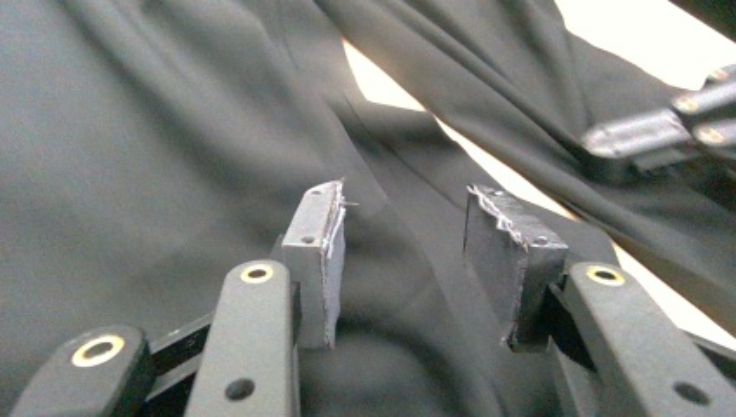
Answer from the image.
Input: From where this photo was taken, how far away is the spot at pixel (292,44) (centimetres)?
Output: 20.9
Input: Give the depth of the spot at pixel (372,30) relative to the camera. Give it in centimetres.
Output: 22.2
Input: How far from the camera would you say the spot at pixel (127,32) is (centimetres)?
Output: 17.5
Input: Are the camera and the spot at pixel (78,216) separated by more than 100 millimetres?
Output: yes
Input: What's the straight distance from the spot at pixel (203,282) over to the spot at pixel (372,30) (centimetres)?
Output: 16.9
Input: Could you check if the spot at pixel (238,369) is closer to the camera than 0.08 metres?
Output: yes
